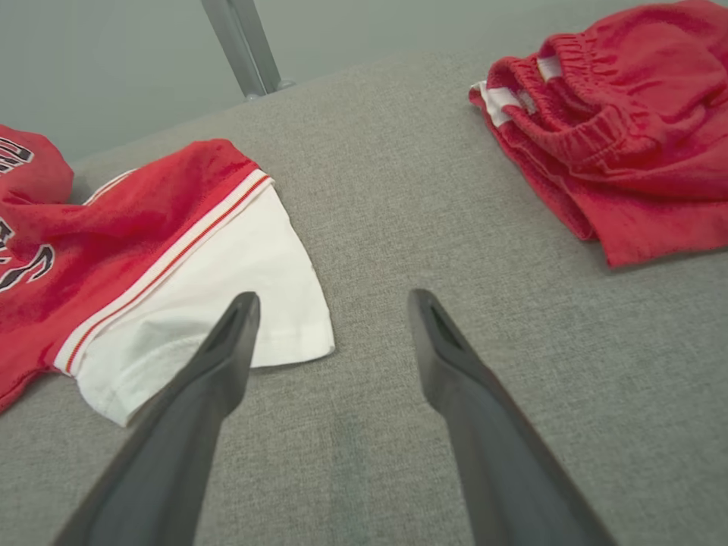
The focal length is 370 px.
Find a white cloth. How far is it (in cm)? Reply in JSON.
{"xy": [250, 258], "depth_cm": 21.2}
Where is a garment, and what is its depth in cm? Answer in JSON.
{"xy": [644, 118], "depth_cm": 15.5}
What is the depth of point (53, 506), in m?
0.168
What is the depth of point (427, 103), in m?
0.274
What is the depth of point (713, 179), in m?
0.145
